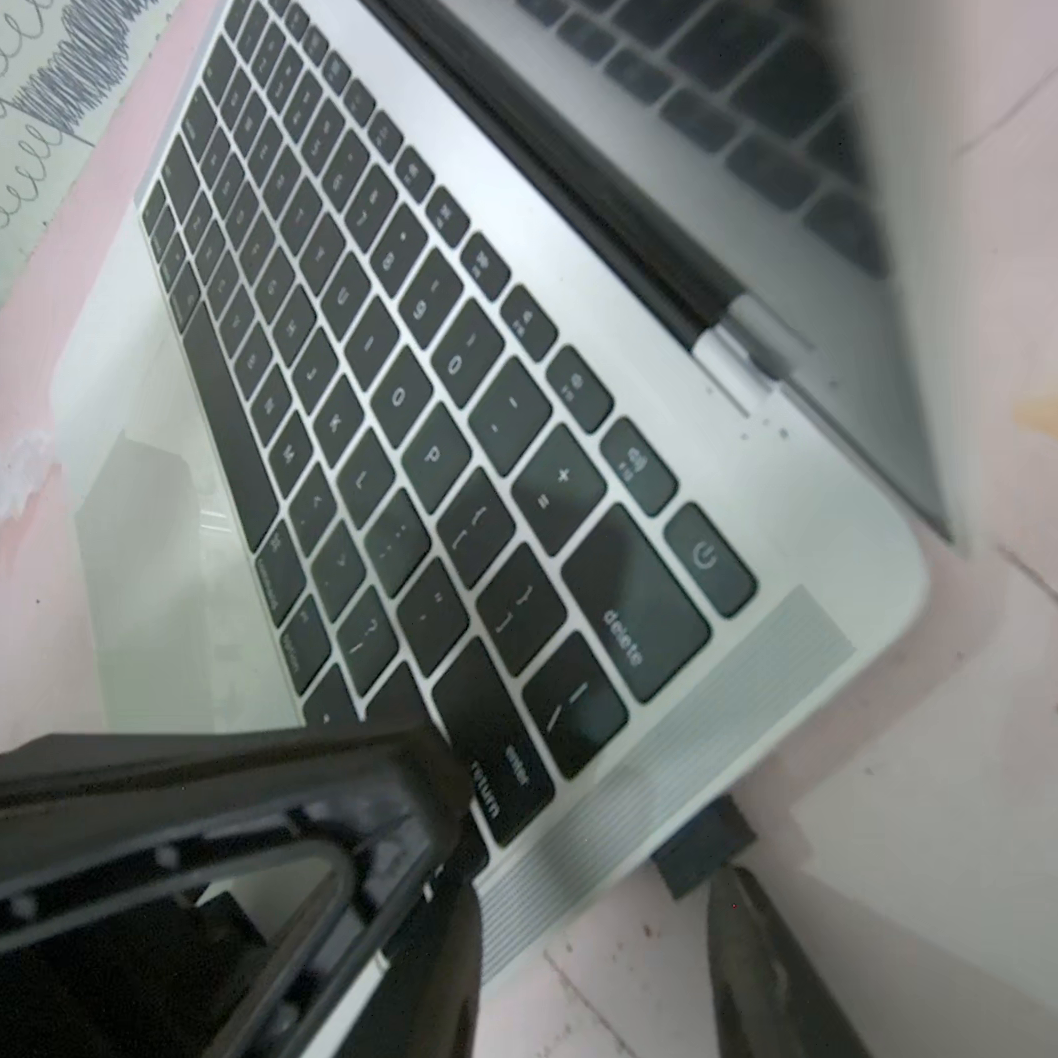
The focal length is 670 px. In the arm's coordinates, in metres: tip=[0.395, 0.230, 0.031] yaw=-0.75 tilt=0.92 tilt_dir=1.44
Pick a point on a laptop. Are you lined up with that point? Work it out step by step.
Laptop: at (500, 390)
Spot straight below the gripper: (639, 896)
Offset right in the picture ≈ -0.022 m
Offset up in the picture ≈ 0.081 m
Picture right, in the arm's axes = (cos(yaw), sin(yaw)) = (cos(-0.75), sin(-0.75)) = (0.732, -0.682)
Picture up, in the arm's axes = (-sin(yaw), cos(yaw)) = (0.682, 0.732)
Move = offset right × picture right + offset up × picture up = -0.022 × (0.732, -0.682) + 0.081 × (0.682, 0.732) = (0.039, 0.074) m
Goal = tip + move = (0.395, 0.230) + (0.039, 0.074) = (0.434, 0.304) m
Distance to move = √(0.039² + 0.074²) = 0.084 m
Lined up (within 0.02 m)? 0.084 ≥ 0.02, so no
